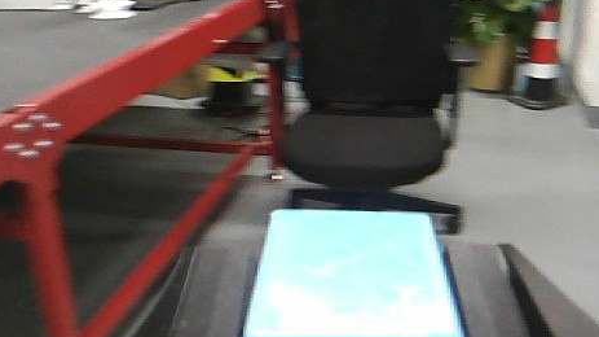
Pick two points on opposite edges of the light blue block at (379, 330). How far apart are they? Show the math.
Physical size ≈ 2.9 cm
Edges: (245, 330), (461, 330)
Size in pixels = 461 - 245 = 216 px
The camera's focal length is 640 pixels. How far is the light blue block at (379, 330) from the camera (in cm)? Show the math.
Depth = focal length * physical size / size in pixels = 640 * 2.9 / 216 = 8.6 cm
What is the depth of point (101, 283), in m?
1.887
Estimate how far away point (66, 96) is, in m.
1.218
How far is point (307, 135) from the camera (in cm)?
186.5
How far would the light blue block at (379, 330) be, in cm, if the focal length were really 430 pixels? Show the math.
Depth = focal length * physical size / size in pixels = 430 * 2.9 / 216 = 5.8 cm
